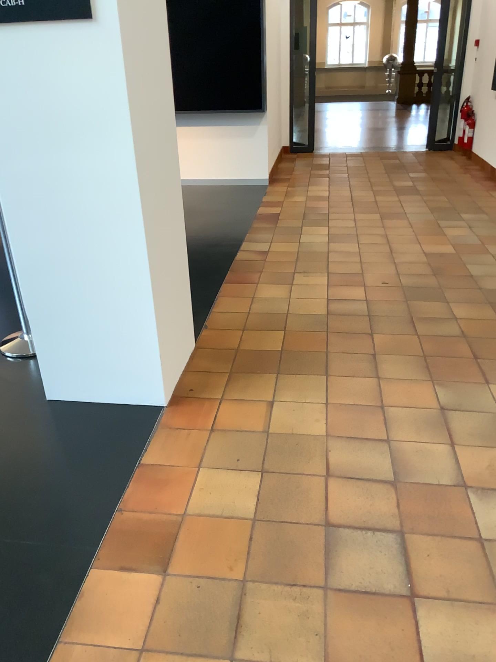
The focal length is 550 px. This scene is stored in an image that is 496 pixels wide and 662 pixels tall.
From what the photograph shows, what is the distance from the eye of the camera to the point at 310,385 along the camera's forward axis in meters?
2.69

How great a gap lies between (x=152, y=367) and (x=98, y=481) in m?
0.56

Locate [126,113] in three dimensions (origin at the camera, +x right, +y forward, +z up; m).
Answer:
(-0.44, 2.01, 0.77)

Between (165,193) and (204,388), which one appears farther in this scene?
(204,388)

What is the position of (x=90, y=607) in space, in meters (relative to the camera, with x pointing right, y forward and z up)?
(-0.46, 1.63, -0.84)

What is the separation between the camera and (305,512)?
76.2 inches

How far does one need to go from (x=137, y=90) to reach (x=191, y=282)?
195 cm

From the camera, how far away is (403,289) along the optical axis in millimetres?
3748

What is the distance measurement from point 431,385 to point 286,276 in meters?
1.63

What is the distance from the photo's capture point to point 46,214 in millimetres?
2211

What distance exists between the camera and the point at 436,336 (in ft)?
10.3

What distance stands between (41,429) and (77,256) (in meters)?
0.79

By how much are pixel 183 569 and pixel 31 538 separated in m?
0.56

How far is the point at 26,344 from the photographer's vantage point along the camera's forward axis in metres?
3.13

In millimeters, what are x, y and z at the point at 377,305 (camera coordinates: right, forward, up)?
(837, 3527, 119)

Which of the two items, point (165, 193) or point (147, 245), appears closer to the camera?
point (147, 245)

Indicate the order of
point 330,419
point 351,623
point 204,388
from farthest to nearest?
point 204,388 > point 330,419 > point 351,623

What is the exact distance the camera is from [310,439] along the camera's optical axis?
2.30 meters

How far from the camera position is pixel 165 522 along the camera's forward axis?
1911mm

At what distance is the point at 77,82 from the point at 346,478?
1.76m

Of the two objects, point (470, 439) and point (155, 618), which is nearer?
point (155, 618)

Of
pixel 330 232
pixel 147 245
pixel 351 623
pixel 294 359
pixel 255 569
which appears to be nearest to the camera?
pixel 351 623

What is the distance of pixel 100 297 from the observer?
235 cm
